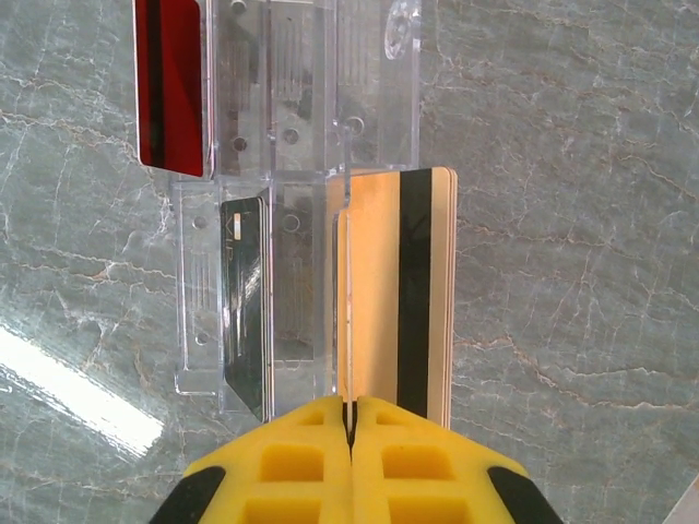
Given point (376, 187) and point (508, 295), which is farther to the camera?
point (508, 295)

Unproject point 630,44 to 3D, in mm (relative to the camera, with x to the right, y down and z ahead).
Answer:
(157, -122, 240)

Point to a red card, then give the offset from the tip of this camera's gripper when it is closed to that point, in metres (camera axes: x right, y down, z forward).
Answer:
[169,87], offset (-0.075, -0.104, 0.077)

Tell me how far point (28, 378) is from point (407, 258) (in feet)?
0.72

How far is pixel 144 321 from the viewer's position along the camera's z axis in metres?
0.23

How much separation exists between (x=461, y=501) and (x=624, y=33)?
0.28 metres

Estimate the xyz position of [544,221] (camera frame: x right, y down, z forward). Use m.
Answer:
(0.109, -0.021, 0.244)

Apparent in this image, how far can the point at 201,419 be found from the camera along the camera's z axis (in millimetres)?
233

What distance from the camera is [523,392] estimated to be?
0.826ft

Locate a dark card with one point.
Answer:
(246, 305)

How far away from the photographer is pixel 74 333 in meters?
0.22

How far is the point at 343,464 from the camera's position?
2.57 inches

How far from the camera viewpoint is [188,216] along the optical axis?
0.22 metres

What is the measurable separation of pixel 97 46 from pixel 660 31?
1.000 ft

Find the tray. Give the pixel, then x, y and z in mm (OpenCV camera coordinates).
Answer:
(295,131), at (-30, -66, 220)

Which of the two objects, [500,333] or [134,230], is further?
[500,333]

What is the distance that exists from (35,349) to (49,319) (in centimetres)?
1.8

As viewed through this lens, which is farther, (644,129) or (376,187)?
(644,129)

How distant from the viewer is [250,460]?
66 mm

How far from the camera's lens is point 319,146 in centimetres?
22.3
